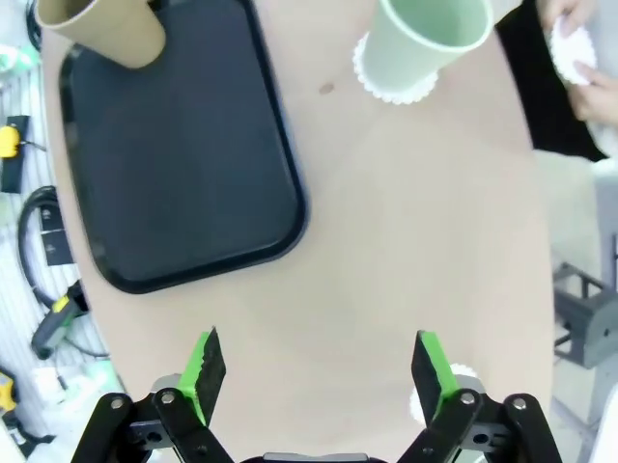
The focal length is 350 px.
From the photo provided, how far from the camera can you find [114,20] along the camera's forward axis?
0.220 m

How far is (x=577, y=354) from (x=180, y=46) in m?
1.466

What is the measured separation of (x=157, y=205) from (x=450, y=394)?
0.357 meters

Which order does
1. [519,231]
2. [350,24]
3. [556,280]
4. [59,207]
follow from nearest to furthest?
1. [350,24]
2. [519,231]
3. [59,207]
4. [556,280]

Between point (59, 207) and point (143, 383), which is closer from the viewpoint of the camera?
point (143, 383)

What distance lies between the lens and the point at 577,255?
1325 millimetres

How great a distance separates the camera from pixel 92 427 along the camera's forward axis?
76mm

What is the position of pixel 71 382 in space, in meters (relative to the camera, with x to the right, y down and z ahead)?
(-0.447, 0.256, 0.504)

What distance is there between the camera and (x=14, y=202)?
0.494 metres

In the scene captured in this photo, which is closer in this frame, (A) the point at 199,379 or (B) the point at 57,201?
(A) the point at 199,379

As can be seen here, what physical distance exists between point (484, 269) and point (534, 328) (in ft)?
0.431

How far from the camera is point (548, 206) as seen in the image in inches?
50.61

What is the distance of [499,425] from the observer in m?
0.081

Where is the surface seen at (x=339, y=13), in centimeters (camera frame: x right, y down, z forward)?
(3.1, -26.6, 33.8)

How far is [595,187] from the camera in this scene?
4.202 ft

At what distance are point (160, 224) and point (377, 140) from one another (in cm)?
25.7

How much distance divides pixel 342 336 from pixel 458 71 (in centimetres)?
34.2

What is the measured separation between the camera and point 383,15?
0.207m

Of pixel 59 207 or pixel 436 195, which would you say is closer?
pixel 436 195

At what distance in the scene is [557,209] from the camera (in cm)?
128.9

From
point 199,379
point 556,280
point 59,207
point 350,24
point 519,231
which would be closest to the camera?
point 199,379

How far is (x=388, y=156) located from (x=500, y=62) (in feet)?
0.668

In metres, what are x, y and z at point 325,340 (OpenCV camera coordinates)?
(0.016, 0.112, 0.396)
